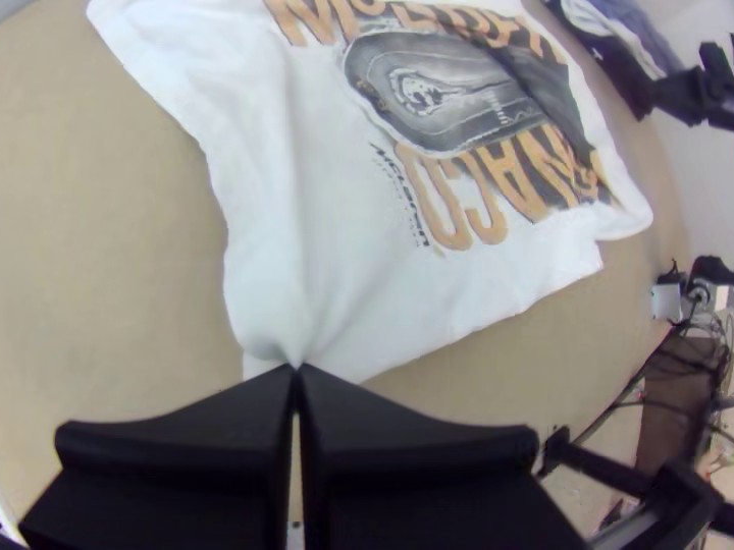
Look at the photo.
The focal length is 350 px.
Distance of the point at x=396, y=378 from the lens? 28.6 cm
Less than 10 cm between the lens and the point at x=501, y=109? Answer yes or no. no
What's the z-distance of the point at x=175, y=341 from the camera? 23.3 cm
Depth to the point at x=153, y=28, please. 22.9 cm
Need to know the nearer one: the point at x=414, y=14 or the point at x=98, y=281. the point at x=98, y=281
